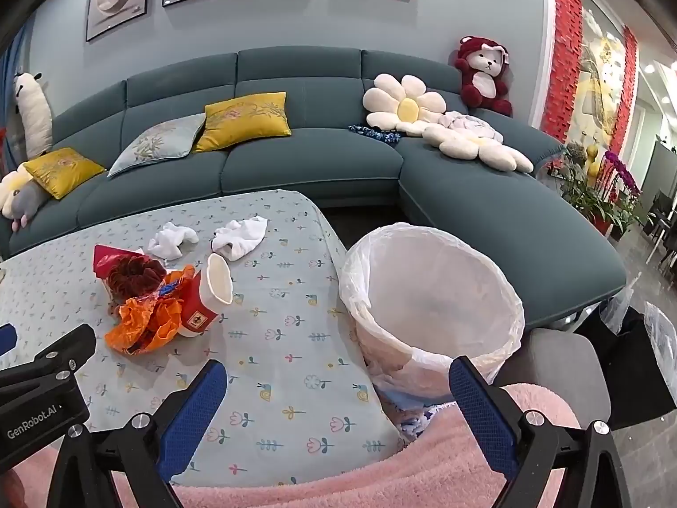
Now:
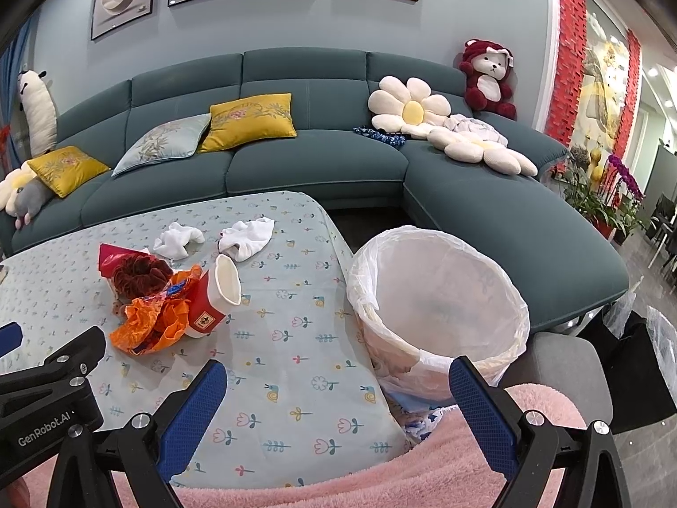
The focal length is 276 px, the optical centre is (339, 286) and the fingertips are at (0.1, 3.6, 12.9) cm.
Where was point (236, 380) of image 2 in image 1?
[230, 379]
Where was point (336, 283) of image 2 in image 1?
[329, 281]
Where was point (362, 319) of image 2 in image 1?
[354, 317]
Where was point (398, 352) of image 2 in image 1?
[391, 350]
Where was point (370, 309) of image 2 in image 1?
[362, 307]
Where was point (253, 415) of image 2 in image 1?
[246, 414]
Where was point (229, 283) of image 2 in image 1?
[221, 282]
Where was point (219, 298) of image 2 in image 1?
[211, 297]
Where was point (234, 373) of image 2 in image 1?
[228, 373]
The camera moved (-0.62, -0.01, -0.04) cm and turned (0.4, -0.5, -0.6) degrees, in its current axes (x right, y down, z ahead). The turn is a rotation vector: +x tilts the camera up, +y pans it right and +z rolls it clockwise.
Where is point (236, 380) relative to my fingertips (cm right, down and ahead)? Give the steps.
In image 1: (230, 379)
Lens distortion: too large to triangulate
Estimated depth: about 26.2 cm
Right of the camera: about -10.7 cm
Down from the camera: about 9.9 cm
Offset = (right, down, depth) - fingertips = (-10.7, 9.9, 26.2) - (0.1, 3.6, 12.9) = (-10.8, 6.3, 13.3) cm
Between the fingers? no
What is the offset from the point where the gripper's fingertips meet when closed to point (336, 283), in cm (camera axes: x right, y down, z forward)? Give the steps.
In image 1: (329, 281)
Lens distortion: small
Without the rotation = (329, 281) rotated by (-0.4, 0.5, 0.6) degrees = (331, 283)
Shift in x = 331 - 336 = -5 px, too small to triangulate
Estimated depth: about 37.6 cm
Right of the camera = (x - centre x) * depth / focal length = (336 - 339) * 37.6 / 276 = -0.4 cm
Down from the camera = (y - centre y) * depth / focal length = (283 - 286) * 37.6 / 276 = -0.4 cm
Offset = (right, down, depth) - fingertips = (-0.4, -0.4, 37.6) - (0.1, 3.6, 12.9) = (-0.5, -4.0, 24.7) cm
Between the fingers? no
